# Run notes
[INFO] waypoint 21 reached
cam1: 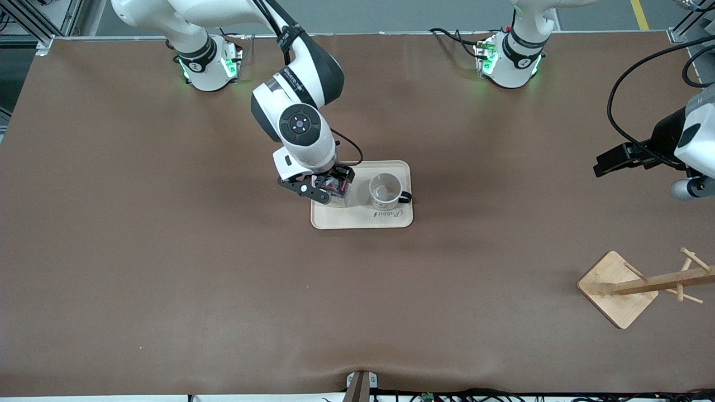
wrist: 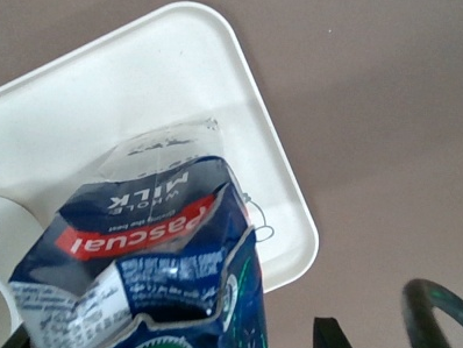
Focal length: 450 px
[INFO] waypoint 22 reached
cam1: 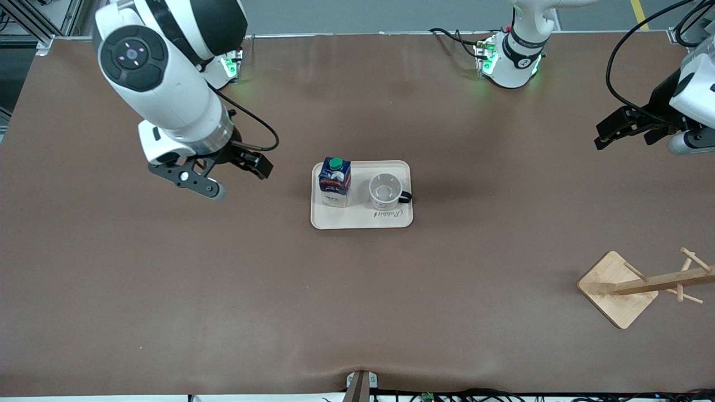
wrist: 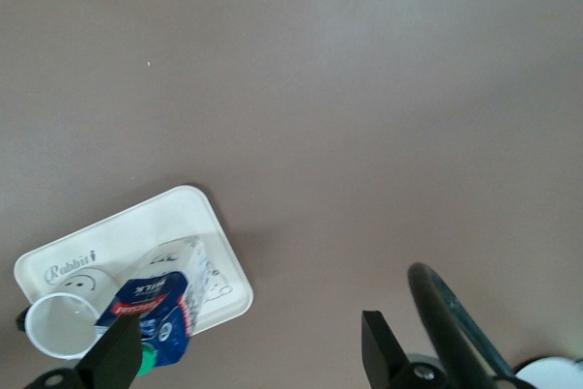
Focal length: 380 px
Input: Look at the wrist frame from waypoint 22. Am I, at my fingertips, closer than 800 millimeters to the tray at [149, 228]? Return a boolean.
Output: true
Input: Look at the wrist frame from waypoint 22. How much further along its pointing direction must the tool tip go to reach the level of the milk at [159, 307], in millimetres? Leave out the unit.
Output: 200
